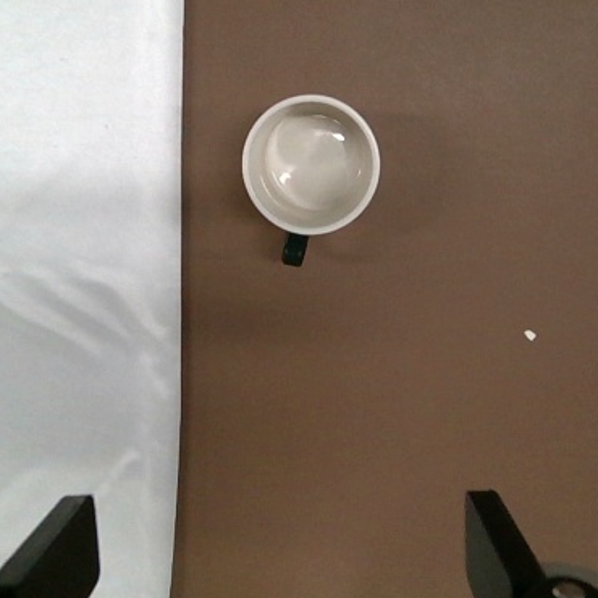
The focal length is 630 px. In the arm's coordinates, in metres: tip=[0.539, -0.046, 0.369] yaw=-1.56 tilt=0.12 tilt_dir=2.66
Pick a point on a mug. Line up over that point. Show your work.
Mug: pixel (312, 165)
Going straight down, the gripper lands at: (330, 248)
Offset right in the image ~ -0.013 m
Offset up in the image ~ 0.069 m
Image right, in the arm's axes = (cos(yaw), sin(yaw)) = (cos(-1.56), sin(-1.56)) = (0.011, -1.000)
Image up, in the arm's axes = (-sin(yaw), cos(yaw)) = (1.000, 0.011)
Move = offset right * image right + offset up * image up = -0.013 * (0.011, -1.000) + 0.069 * (1.000, 0.011) = (0.069, 0.014) m
Goal = tip + move = (0.539, -0.046) + (0.069, 0.014) = (0.608, -0.032) m
Distance to move = sqrt(0.069**2 + 0.014**2) = 0.070 m
Lined up already (within 0.02 m)? 0.070 >= 0.02, so no
